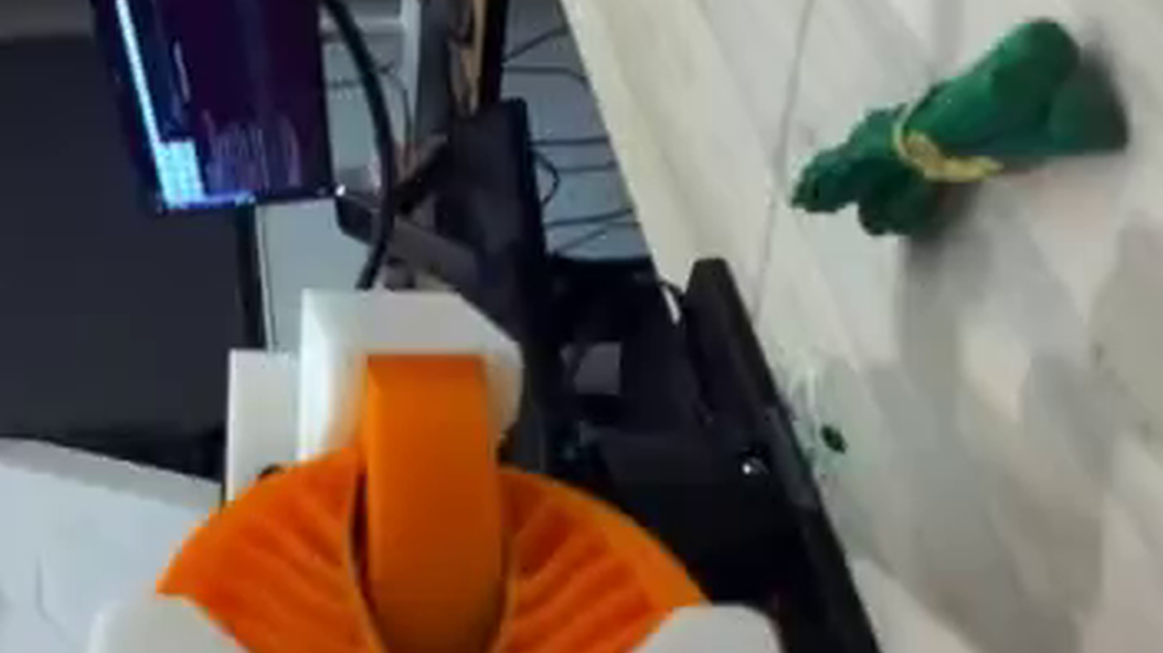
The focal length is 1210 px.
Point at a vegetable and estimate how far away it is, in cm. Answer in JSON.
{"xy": [962, 134], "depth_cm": 26.1}
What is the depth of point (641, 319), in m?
0.59
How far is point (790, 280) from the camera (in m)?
0.43
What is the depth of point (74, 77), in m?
2.81
